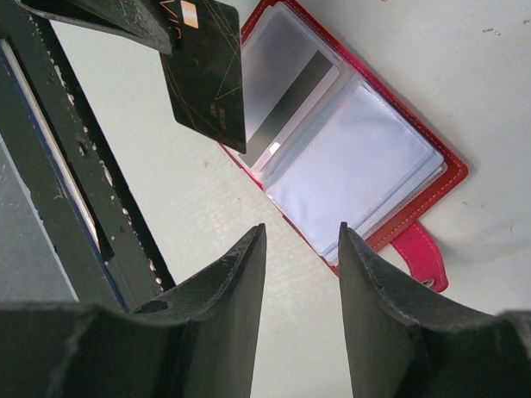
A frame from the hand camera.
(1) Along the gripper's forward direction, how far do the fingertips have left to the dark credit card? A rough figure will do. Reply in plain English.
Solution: 8 centimetres ahead.
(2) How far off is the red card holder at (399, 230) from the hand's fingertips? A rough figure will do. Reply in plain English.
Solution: 9 centimetres, roughly.
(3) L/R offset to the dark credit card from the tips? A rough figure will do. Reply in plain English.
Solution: 5 centimetres to the left, more or less.
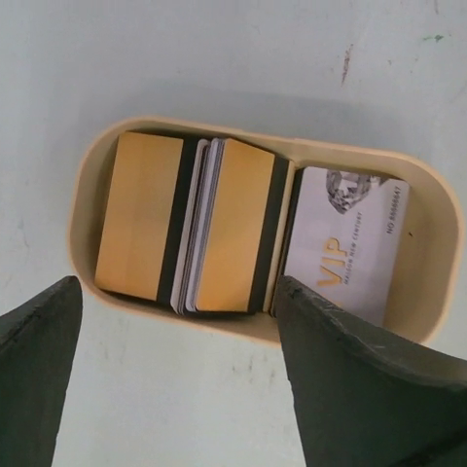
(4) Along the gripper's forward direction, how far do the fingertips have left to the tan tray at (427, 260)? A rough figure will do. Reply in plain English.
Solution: 4 centimetres ahead.
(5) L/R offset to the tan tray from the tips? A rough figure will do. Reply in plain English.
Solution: 12 centimetres to the right, more or less.
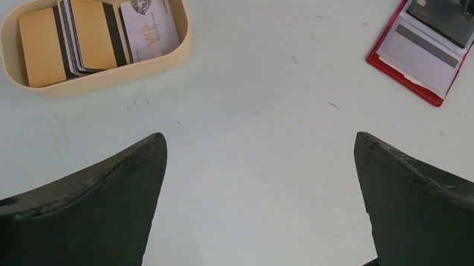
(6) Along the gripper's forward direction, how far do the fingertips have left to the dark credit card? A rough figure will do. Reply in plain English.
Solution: 27 centimetres ahead.
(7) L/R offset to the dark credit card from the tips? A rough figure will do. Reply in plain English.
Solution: 22 centimetres to the right, more or less.
